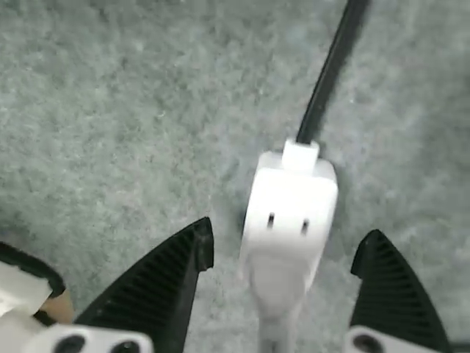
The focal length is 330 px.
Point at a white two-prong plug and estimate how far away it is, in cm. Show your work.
Pixel: (294, 189)
Edges: (245, 227), (324, 243)
Size in pixels = sqrt((324 - 245)**2 + (243 - 227)**2) = 81 px
Actual size ~ 3.1 cm
Depth = focal length * actual size / size in pixels = 330 * 3.1 / 81 = 12.6 cm
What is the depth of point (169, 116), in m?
0.130
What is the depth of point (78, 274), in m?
0.177
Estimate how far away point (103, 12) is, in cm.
11.3
